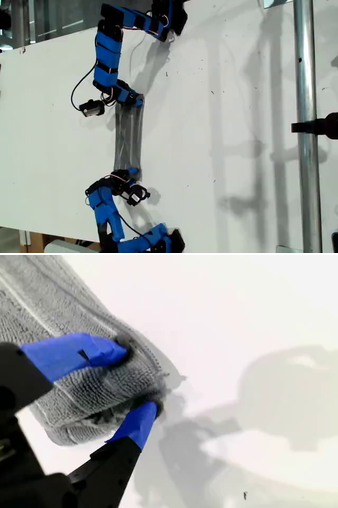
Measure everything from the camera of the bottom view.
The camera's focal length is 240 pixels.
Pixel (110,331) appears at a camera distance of 15.9 cm.
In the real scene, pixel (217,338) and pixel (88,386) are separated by 9.1 cm, point to point.
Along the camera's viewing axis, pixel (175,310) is 14.6 cm out.
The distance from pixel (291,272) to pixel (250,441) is 10.2 cm.
